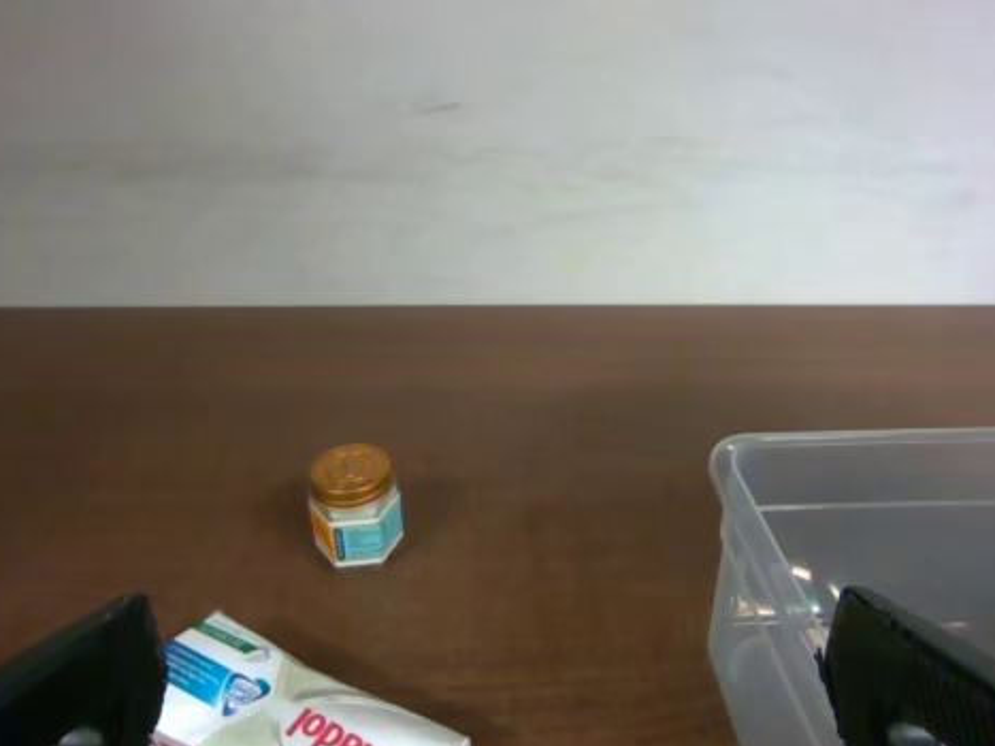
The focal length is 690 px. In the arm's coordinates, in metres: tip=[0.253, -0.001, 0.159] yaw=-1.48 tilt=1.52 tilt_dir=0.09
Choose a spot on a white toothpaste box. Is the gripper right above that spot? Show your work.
White toothpaste box: at (258, 712)
Spot straight below the gripper: below the picture
Gap right in the picture: about -0.082 m
Gap up in the picture: about 0.086 m
Picture right, in the arm's axes = (cos(yaw), sin(yaw)) = (cos(-1.48), sin(-1.48)) = (0.091, -0.996)
Picture up, in the arm's axes = (-sin(yaw), cos(yaw)) = (0.996, 0.091)
Move = gap right * picture right + gap up * picture up = -0.082 * (0.091, -0.996) + 0.086 * (0.996, 0.091) = (0.078, 0.089) m
New position = tip + move = (0.253, -0.001) + (0.078, 0.089) = (0.331, 0.088) m
Length of the move = sqrt(0.078^2 + 0.089^2) = 0.118 m
Lined up (within 0.02 m)? 0.118 >= 0.02, so no
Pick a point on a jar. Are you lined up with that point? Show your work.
Jar: at (354, 493)
Spot straight below the gripper: below the picture
Gap right in the picture: about -0.067 m
Gap up in the picture: about 0.191 m
Picture right, in the arm's axes = (cos(yaw), sin(yaw)) = (cos(-1.48), sin(-1.48)) = (0.091, -0.996)
Picture up, in the arm's axes = (-sin(yaw), cos(yaw)) = (0.996, 0.091)
Move = gap right * picture right + gap up * picture up = -0.067 * (0.091, -0.996) + 0.191 * (0.996, 0.091) = (0.184, 0.084) m
New position = tip + move = (0.253, -0.001) + (0.184, 0.084) = (0.437, 0.083) m
Length of the move = sqrt(0.184^2 + 0.084^2) = 0.202 m
Lined up (within 0.02 m)? 0.202 >= 0.02, so no
